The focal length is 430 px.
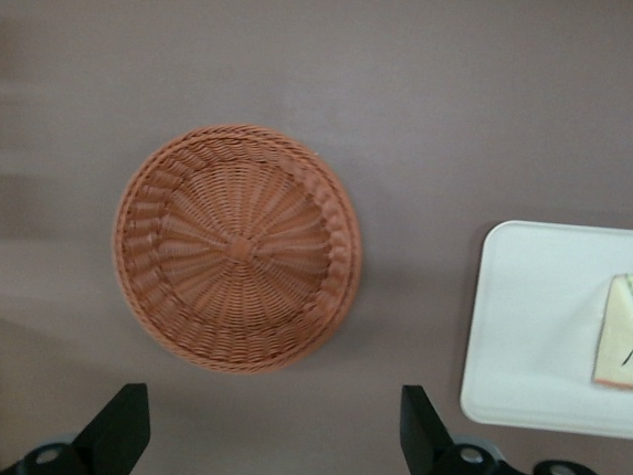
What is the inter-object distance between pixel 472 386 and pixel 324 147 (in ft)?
1.186

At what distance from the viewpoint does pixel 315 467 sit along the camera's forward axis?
1.912ft

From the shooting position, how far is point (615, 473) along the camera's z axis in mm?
560

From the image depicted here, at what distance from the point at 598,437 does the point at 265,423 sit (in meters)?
0.441

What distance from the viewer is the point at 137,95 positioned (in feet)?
1.749

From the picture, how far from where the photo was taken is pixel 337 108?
1.715ft

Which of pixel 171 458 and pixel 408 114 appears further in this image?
pixel 171 458

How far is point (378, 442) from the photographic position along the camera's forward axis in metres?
0.573

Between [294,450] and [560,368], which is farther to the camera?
[294,450]

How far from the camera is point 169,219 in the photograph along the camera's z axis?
538 mm

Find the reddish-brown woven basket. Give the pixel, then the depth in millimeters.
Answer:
(238,247), 536 millimeters

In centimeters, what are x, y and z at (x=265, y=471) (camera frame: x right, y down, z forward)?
(-7.2, 32.9, 58.8)

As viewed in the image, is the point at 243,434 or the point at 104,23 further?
the point at 243,434

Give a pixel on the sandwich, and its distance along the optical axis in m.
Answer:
[630, 335], 0.532 m

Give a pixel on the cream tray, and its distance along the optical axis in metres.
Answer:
(528,325), 0.541 metres

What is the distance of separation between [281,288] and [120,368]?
257 millimetres

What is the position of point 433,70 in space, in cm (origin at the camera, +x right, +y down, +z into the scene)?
(13.8, -19.7, 51.2)

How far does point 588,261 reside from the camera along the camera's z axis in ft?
1.729

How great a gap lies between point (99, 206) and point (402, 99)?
1.329 ft

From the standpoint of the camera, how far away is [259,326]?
0.546 m
